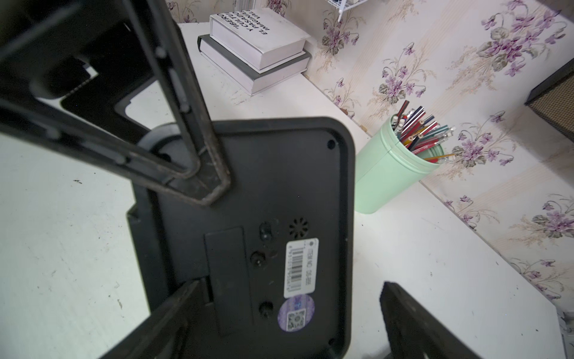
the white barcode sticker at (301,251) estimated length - 2.9 centimeters
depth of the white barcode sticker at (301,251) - 10.4 centimeters
